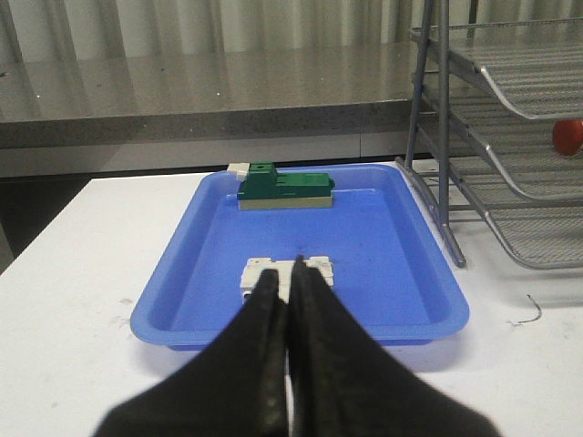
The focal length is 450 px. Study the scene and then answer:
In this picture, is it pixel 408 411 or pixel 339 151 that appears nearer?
pixel 408 411

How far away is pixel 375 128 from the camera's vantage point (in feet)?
2.210

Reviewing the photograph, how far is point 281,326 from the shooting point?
4.02 inches

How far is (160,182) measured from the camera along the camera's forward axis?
26.28 inches

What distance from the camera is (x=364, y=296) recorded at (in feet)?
1.308

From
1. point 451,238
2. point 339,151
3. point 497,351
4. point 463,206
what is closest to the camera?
point 497,351

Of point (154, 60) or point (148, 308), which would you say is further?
point (154, 60)

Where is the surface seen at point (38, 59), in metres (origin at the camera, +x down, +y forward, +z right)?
(-0.376, 1.219, -0.686)

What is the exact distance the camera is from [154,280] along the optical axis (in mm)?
394

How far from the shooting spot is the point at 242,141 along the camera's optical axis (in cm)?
68.0

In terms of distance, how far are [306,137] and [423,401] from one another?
0.629 metres

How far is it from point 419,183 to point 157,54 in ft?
2.952

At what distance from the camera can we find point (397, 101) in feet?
2.143

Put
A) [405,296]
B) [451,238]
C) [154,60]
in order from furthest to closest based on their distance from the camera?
[154,60] → [451,238] → [405,296]

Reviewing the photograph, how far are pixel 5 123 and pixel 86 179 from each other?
134mm

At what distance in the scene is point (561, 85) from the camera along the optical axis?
1.402ft

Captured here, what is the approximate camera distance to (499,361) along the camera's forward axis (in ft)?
1.079

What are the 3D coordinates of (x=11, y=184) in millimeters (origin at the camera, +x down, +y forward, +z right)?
(-22, 705, -439)

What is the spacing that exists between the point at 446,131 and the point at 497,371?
23.2cm

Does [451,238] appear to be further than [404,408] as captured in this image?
Yes

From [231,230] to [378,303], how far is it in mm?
203

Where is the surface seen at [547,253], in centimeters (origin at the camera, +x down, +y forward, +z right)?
(5.4, 44.4, 25.1)

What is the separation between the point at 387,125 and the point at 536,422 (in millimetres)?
463
